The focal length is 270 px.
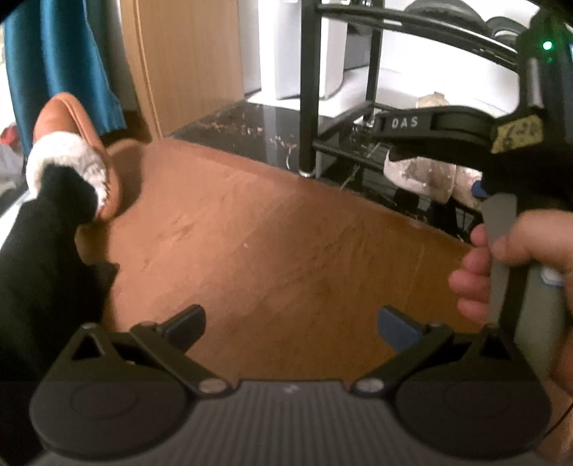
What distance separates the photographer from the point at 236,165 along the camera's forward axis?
42.7cm

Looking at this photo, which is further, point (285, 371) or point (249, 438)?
point (285, 371)

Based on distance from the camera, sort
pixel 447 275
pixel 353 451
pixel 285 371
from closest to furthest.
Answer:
1. pixel 353 451
2. pixel 285 371
3. pixel 447 275

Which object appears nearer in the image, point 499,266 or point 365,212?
point 499,266

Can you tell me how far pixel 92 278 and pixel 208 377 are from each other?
293 millimetres

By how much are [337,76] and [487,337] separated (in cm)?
87.5

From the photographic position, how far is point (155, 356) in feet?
0.222

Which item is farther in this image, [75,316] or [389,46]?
[389,46]

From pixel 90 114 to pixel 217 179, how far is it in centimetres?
43.0

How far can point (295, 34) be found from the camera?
0.548m

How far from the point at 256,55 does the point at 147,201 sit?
22.41 inches

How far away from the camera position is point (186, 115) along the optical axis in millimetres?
556

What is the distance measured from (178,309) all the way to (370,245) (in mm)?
225

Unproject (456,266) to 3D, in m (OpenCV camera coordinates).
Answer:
(0.206, 0.028, 0.281)

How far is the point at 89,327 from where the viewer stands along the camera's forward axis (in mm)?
72

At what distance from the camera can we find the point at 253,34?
0.572 m

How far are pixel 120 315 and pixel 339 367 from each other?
0.749 ft

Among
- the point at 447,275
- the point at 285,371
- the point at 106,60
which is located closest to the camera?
the point at 285,371

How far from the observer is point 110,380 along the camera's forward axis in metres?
0.050

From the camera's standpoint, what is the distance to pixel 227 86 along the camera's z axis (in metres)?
0.614

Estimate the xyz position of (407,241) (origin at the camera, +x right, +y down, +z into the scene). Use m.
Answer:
(0.146, -0.003, 0.309)

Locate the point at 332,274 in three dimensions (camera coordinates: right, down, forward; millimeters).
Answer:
(44, 32, 276)

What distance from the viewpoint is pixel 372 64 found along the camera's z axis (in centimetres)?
47.1
